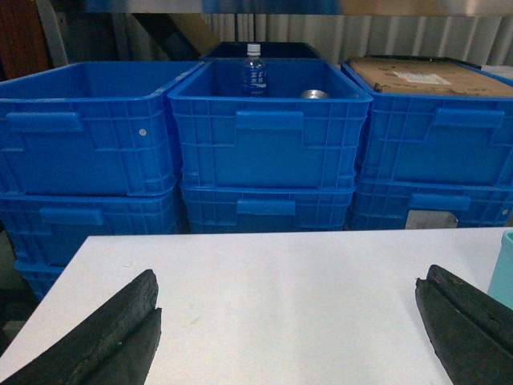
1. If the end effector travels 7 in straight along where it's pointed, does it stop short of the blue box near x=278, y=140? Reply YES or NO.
YES.
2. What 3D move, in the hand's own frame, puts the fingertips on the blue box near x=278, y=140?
Right by 0.7 in, down by 4.4 in and forward by 16.5 in.
